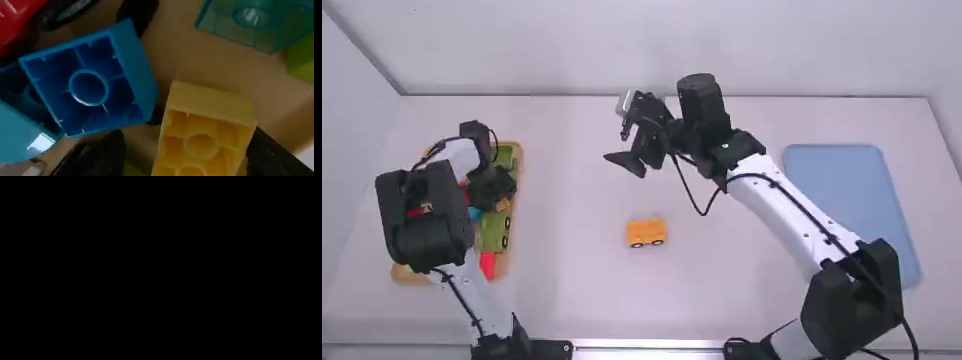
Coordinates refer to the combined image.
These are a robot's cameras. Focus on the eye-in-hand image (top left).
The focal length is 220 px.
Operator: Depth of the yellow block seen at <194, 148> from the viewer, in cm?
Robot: 7.9 cm.
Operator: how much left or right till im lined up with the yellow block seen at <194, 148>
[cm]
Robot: Right by 0.3 cm.
